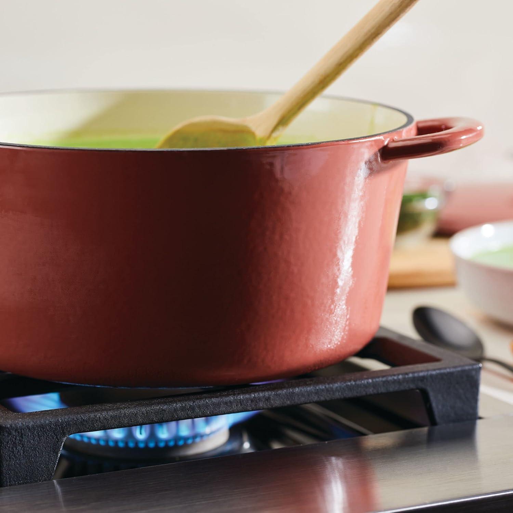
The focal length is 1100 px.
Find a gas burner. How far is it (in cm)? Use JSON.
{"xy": [136, 435], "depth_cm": 59.8}
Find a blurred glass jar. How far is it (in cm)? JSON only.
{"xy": [420, 209], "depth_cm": 99.8}
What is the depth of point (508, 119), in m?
1.191
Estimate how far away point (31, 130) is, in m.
0.684
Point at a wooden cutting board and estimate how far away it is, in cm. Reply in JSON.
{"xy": [422, 265], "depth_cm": 95.7}
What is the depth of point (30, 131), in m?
0.683
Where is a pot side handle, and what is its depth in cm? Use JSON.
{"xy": [434, 138], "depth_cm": 55.3}
